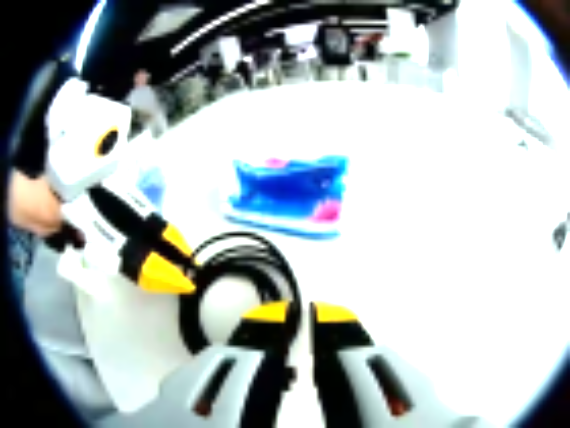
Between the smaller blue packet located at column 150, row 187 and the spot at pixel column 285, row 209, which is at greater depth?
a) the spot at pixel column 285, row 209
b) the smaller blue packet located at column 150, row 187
b

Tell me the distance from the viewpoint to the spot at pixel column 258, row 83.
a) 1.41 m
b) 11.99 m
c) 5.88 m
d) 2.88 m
d

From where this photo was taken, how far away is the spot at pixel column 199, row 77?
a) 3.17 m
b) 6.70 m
a

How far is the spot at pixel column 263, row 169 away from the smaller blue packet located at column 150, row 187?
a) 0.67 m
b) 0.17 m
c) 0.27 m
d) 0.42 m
c

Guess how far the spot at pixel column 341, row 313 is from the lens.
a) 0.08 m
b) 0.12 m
a

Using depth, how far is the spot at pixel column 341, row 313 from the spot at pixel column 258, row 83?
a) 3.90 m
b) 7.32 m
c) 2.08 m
a

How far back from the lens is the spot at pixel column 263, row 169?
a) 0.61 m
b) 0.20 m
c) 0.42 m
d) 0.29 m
b

